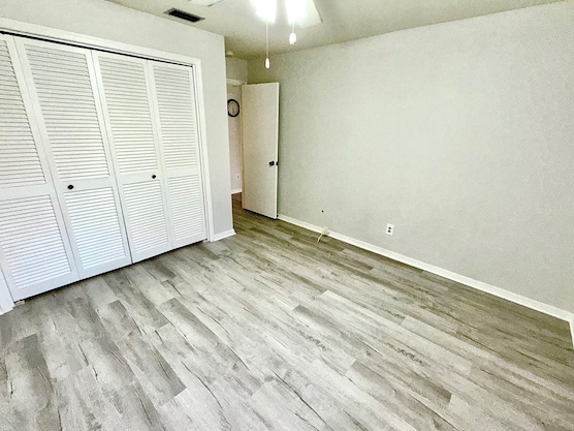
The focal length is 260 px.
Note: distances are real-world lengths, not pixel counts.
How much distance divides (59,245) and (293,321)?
197 centimetres

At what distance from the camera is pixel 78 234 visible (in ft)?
7.39

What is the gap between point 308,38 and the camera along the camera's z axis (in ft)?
8.81

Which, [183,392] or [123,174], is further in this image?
[123,174]

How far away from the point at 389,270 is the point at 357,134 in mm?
1480

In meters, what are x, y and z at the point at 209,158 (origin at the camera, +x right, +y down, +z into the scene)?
(-0.85, -0.62, 2.92)

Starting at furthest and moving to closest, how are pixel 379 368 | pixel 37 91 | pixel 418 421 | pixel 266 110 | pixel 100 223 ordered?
1. pixel 266 110
2. pixel 100 223
3. pixel 37 91
4. pixel 379 368
5. pixel 418 421

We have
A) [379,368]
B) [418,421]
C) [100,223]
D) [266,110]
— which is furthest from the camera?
[266,110]

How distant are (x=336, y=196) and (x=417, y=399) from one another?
2228mm

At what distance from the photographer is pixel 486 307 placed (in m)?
2.09

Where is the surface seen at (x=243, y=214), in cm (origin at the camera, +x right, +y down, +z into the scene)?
(-69, -2, 422)

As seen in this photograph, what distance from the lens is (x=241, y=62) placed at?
3.85 m

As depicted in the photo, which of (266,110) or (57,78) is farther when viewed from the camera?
(266,110)

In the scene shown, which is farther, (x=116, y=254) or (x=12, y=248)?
(x=116, y=254)

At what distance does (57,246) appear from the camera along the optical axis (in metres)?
2.17

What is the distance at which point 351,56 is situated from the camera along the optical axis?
2729mm

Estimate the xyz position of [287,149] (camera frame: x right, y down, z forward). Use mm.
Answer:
(18, -915, 3648)

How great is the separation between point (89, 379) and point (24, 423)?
0.27 m

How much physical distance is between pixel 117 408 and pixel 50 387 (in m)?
0.44

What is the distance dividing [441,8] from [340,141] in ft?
4.66

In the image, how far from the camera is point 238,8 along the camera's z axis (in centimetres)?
203

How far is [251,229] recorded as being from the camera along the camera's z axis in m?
3.59

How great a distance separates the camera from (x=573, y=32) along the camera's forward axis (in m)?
1.64
